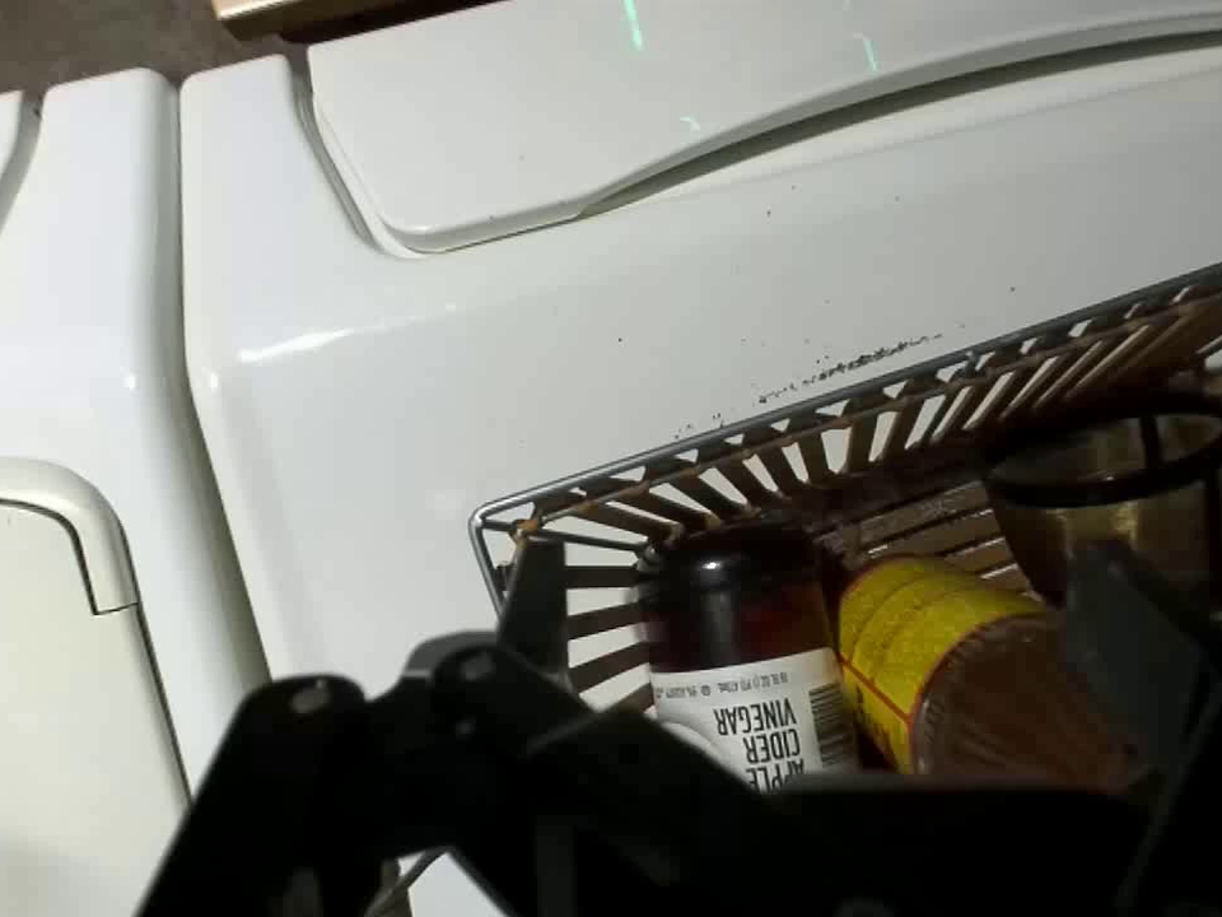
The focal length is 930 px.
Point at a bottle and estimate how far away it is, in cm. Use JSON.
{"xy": [737, 628], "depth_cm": 32.5}
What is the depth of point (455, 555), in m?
0.384
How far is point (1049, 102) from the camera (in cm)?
39.1
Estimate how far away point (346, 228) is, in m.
0.398
